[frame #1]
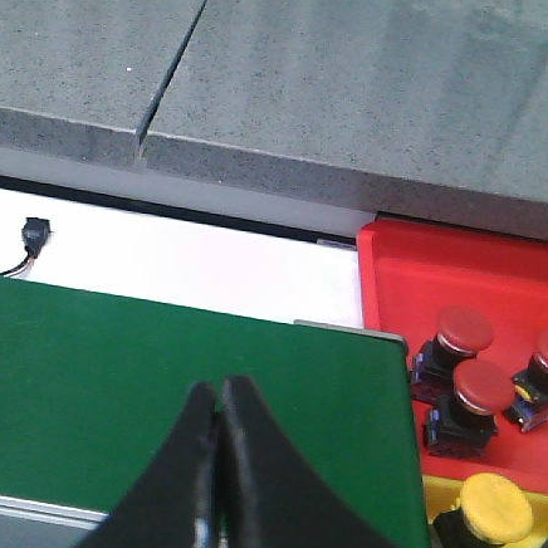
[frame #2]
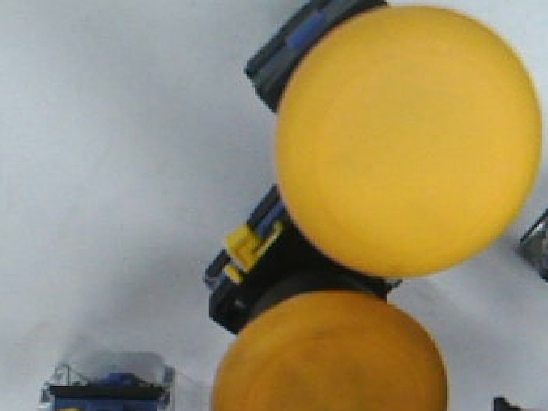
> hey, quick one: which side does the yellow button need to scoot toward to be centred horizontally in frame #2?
left
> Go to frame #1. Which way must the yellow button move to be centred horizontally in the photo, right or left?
left
